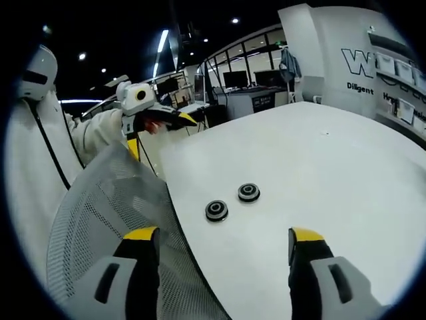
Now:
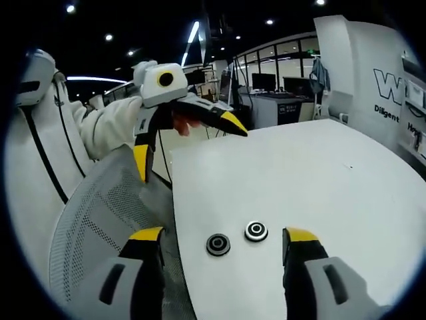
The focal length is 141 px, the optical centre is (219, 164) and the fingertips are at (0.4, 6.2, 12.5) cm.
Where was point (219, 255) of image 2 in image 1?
[218, 219]
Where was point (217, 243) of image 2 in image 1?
[215, 207]
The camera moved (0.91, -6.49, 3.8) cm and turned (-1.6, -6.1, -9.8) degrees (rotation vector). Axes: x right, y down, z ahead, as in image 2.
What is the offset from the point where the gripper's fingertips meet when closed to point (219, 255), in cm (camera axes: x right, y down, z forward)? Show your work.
Match in image 1: (218, 219)
Lens distortion: too large to triangulate
Depth ≈ 20.9 cm
Right of the camera ≈ 0.0 cm
Down from the camera ≈ 15.8 cm
From the fingertips = (right, down, depth) - fingertips = (0.0, 15.8, 20.9) - (0.4, 6.2, 12.5) = (-0.4, 9.6, 8.4) cm
If I closed now, would that point be between the fingertips? no
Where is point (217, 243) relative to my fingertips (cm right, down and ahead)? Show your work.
Match in image 1: (215, 207)
Lens distortion: too large to triangulate
Depth ≈ 22.2 cm
Right of the camera ≈ -0.4 cm
Down from the camera ≈ 13.9 cm
From the fingertips = (right, down, depth) - fingertips = (-0.4, 13.9, 22.2) - (0.4, 6.2, 12.5) = (-0.8, 7.7, 9.7) cm
If I closed now, would that point be between the fingertips? no
